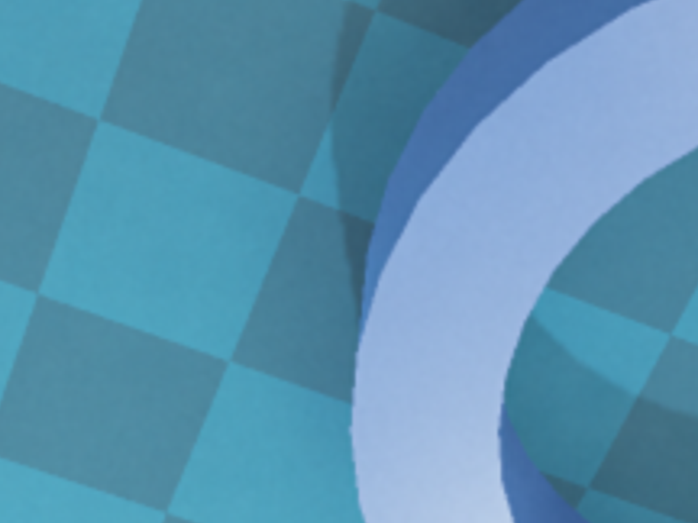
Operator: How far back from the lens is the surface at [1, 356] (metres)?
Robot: 0.196
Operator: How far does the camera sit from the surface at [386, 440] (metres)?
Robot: 0.170
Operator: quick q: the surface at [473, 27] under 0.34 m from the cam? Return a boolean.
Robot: true
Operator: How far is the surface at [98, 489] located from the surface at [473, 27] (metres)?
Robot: 0.076
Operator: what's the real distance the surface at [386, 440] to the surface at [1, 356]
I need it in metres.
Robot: 0.053
